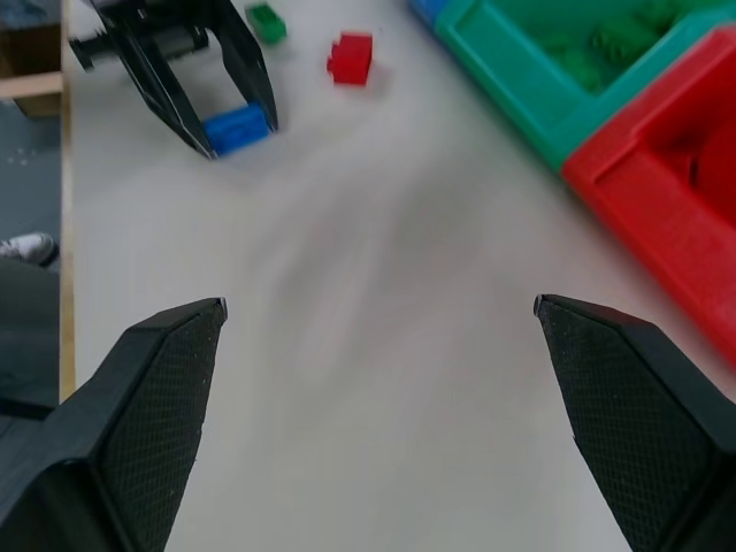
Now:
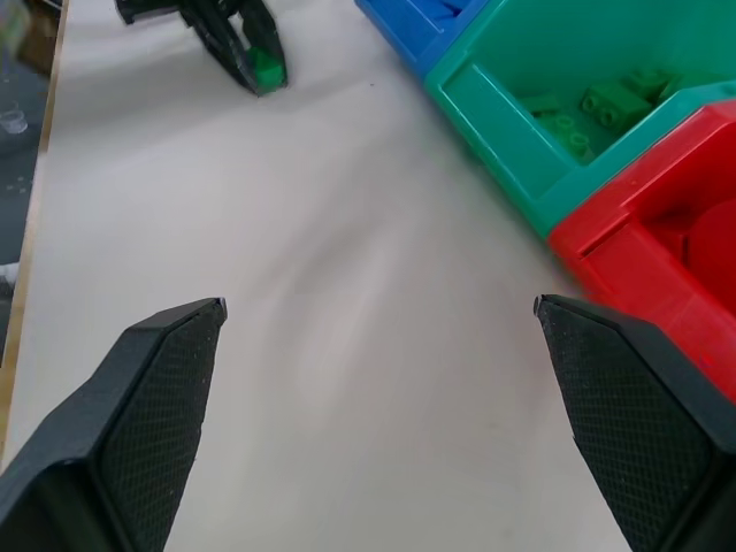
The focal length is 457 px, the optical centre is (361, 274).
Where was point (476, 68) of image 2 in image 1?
[487, 7]
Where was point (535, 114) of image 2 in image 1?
[546, 50]
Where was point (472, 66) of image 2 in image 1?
[483, 5]
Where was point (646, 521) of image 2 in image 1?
on the gripper
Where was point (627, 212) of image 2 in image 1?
[637, 139]
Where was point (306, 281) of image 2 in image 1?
[333, 221]
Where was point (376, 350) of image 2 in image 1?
[403, 280]
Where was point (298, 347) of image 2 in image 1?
[331, 281]
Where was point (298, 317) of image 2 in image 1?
[329, 255]
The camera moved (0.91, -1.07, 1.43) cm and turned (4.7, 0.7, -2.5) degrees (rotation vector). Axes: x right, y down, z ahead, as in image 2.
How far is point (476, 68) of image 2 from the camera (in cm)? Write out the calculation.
In image 1: (487, 7)
Lens distortion: small
With the camera's turn undone = (487, 7) rotated by (-4.7, -0.7, 2.5) degrees = (486, 61)
Parallax in x = 486 − 476 = 10 px
Pixels from centre = 486 − 361 = 125 px
Depth = (focal length × move right − pixels from centre × move ahead) / parallax = (457 × 0.91 − 125 × 1.43) / 10 = (415.87 − 178.75) / 10 = 237.12 / 10 = 23.7 cm
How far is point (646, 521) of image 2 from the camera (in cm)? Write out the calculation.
In image 1: it moves with the camera, so can't triangulate
Depth by eye ≈ 6.5 cm
